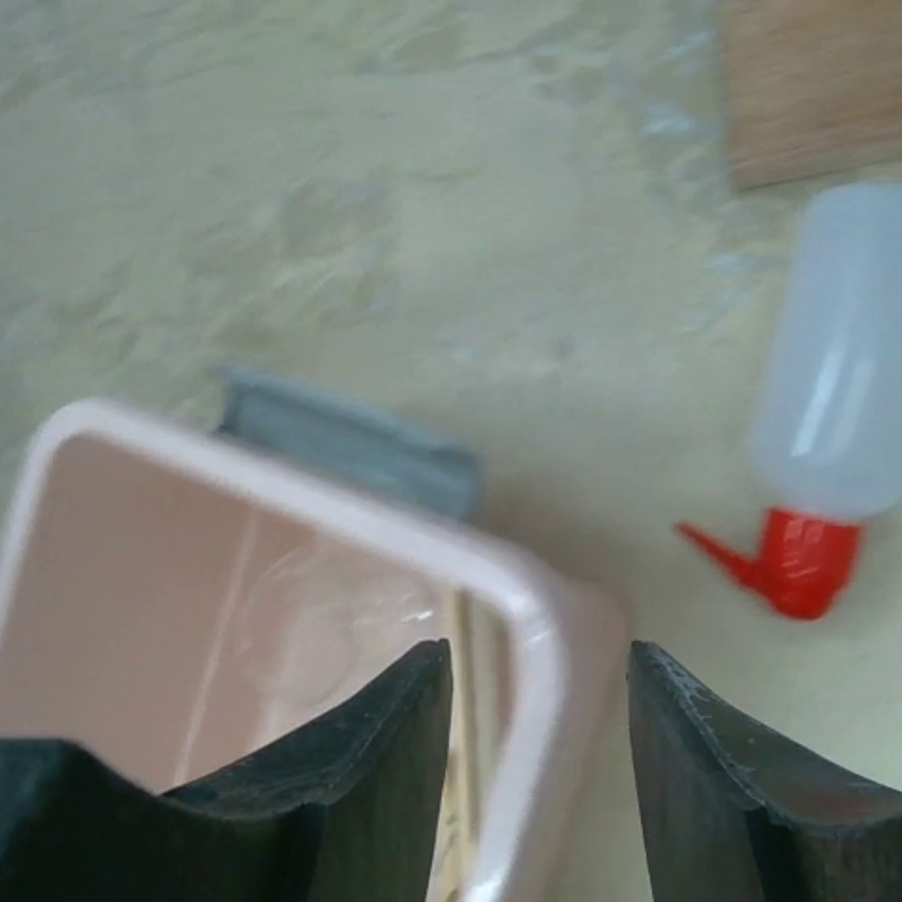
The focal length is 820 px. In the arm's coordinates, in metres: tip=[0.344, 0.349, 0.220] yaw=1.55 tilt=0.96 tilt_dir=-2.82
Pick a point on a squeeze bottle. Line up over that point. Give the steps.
Squeeze bottle: pixel (863, 339)
Where the gripper would land: (753, 617)
Offset right in the image ≈ 0.051 m
Offset up in the image ≈ 0.094 m
Image right, in the arm's axes = (cos(yaw), sin(yaw)) = (cos(1.55), sin(1.55)) = (0.021, 1.000)
Image up, in the arm's axes = (-sin(yaw), cos(yaw)) = (-1.000, 0.021)
Move = offset right × image right + offset up × image up = 0.051 × (0.021, 1.000) + 0.094 × (-1.000, 0.021) = (-0.093, 0.053) m
Goal = tip + move = (0.344, 0.349) + (-0.093, 0.053) = (0.251, 0.402) m
Distance to move = √((-0.093)² + 0.053²) = 0.107 m
Lined up to begin with (within 0.02 m)? 0.107 ≥ 0.02, so no
